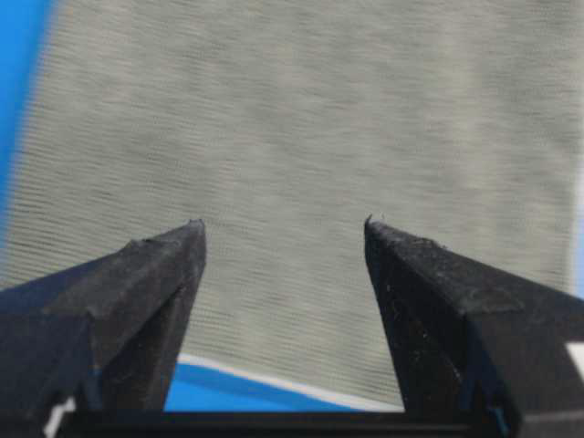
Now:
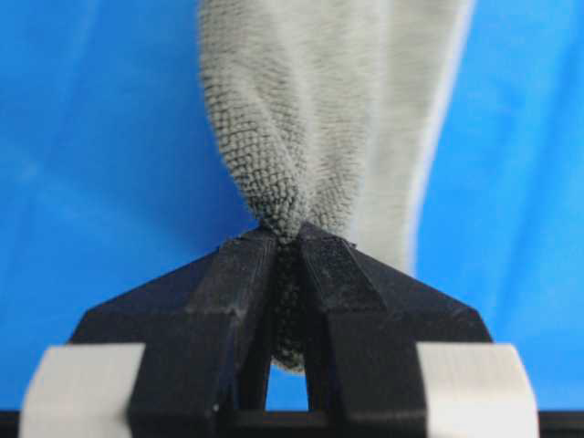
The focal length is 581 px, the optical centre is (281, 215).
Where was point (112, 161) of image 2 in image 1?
out of view
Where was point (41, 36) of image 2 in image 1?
out of view
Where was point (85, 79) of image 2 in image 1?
out of view
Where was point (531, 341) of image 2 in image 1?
out of view
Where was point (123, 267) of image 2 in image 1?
out of view
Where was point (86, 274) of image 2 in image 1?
out of view
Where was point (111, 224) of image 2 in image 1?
out of view
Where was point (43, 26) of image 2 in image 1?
out of view
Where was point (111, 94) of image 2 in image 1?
out of view
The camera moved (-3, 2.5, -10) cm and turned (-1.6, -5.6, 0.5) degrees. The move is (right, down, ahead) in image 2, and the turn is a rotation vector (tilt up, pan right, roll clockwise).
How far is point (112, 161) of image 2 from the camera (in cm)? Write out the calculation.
Match in image 1: out of view, so can't triangulate
Depth by eye ≈ 31.2 cm
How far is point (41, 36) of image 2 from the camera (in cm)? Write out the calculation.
Match in image 1: out of view, so can't triangulate
Depth by eye ≈ 30.4 cm
